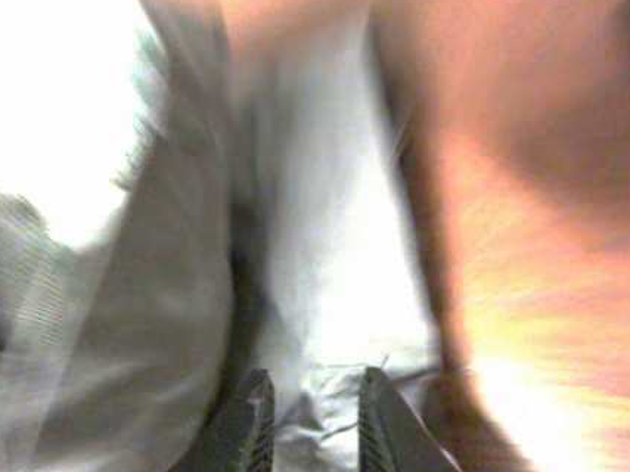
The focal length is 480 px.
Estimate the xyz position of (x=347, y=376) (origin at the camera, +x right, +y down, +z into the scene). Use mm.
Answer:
(14, 61, 207)

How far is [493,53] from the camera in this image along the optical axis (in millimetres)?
194

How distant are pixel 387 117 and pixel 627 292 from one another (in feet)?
0.382

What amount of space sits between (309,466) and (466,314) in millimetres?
96

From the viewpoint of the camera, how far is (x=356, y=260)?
0.212 metres

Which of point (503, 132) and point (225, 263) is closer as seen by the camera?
point (503, 132)

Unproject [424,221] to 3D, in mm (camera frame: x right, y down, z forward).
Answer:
(46, -6, 202)

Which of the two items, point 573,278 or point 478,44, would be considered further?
point 478,44

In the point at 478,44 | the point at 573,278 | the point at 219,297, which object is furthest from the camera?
the point at 219,297

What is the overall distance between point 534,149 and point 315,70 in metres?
0.107

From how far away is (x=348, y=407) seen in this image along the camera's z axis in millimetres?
205

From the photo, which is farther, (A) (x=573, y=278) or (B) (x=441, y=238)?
(B) (x=441, y=238)

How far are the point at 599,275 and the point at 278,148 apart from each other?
0.486 ft

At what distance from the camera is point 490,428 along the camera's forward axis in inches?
7.30

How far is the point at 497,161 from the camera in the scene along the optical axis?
0.191m

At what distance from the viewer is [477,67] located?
0.645 feet

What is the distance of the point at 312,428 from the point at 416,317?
0.223 ft

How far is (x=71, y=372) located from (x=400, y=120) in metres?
0.163

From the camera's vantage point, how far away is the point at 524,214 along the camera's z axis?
0.185 m

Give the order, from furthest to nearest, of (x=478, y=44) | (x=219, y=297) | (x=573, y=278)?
(x=219, y=297)
(x=478, y=44)
(x=573, y=278)

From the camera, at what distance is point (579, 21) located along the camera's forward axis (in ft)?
0.592

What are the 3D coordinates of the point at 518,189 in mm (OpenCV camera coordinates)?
(80, -18, 187)

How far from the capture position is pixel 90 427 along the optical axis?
0.169 meters
